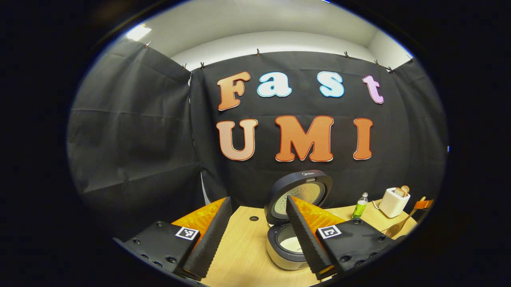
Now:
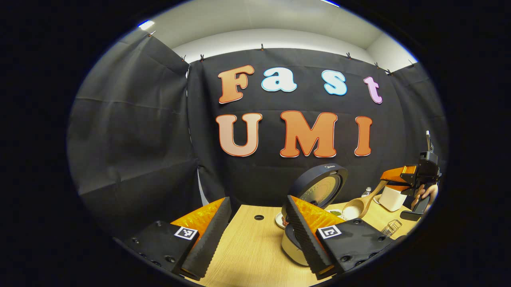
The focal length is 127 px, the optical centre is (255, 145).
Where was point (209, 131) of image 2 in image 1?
[211, 136]
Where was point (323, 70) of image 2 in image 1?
[319, 72]
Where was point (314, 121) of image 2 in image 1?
[309, 125]
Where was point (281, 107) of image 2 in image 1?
[276, 112]
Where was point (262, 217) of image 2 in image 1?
[257, 218]
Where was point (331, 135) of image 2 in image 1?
[328, 139]
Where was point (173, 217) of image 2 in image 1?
[175, 217]
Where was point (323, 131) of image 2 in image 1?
[319, 135]
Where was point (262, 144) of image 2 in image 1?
[259, 149]
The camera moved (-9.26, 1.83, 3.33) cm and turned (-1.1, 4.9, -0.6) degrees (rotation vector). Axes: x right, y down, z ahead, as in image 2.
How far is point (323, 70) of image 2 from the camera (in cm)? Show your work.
Same point in image 1: (319, 72)
Lens distortion: too large to triangulate
Depth by eye ≈ 68.2 cm
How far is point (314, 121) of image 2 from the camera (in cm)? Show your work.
Same point in image 1: (309, 125)
Lens distortion: too large to triangulate
Depth by eye ≈ 71.9 cm
